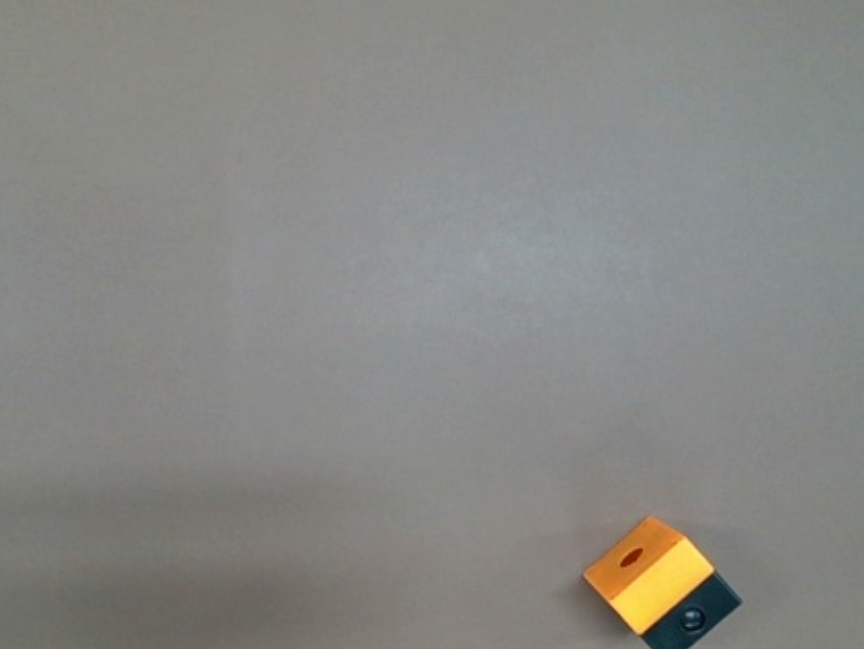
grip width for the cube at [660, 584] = 9 centimeters
